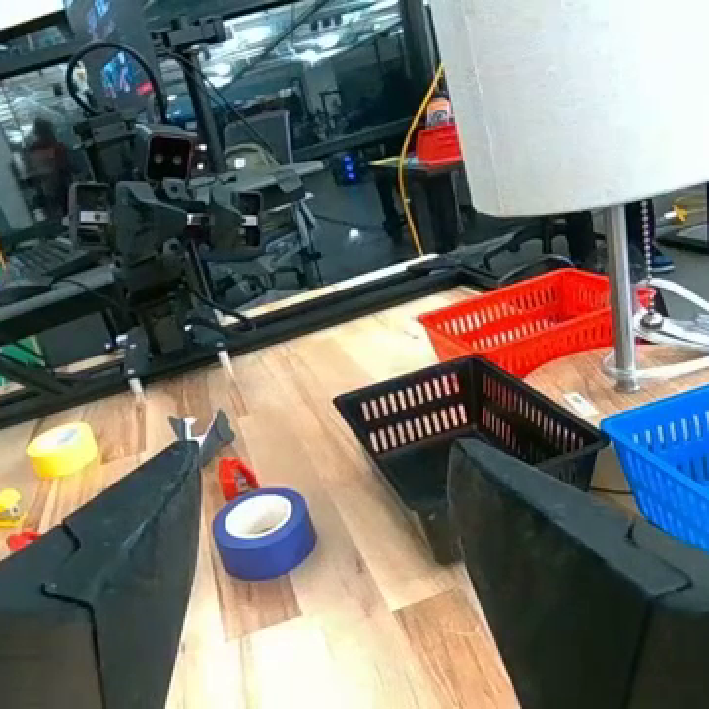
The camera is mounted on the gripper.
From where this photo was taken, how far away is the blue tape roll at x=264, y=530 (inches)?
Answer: Its depth is about 15.3 inches.
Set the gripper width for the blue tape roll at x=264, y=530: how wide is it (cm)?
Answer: Best guess: 5.6 centimeters.
